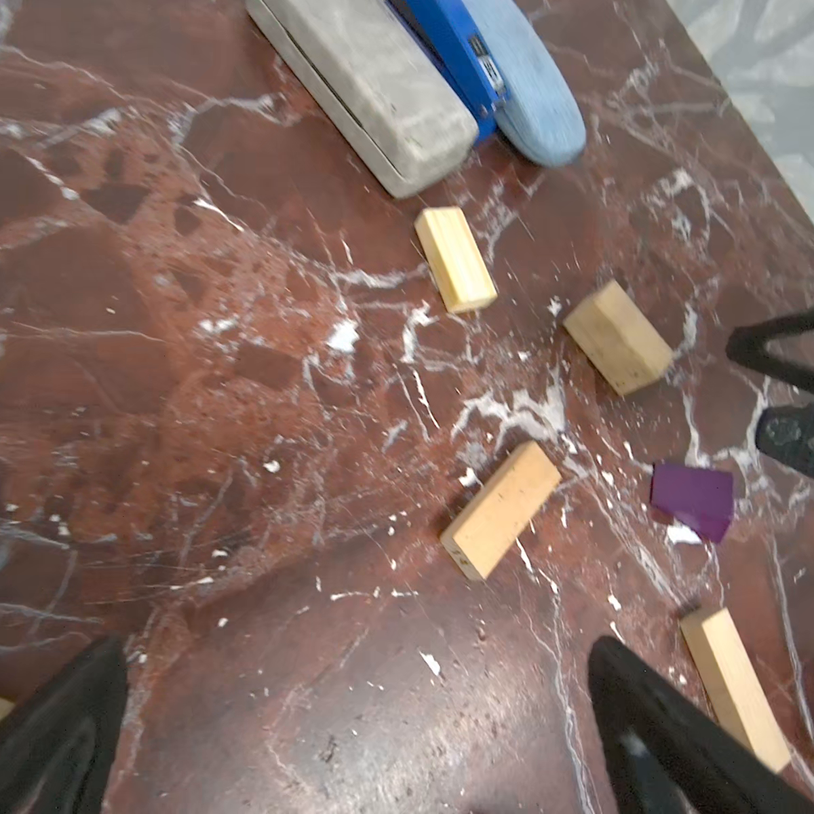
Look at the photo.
**If this photo were mirrored left-to-right, would the pale wood block seen at (467,286) appear on the right or left of the purple block seen at (688,493)?**
Right

**Reading the picture upward from its lower edge, which comes last, the purple block seen at (688,493) or the pale wood block seen at (467,286)?**
The pale wood block

**To drag the purple block seen at (688,493) away from the pale wood block seen at (467,286), should I pull it leftward in the picture?**
No

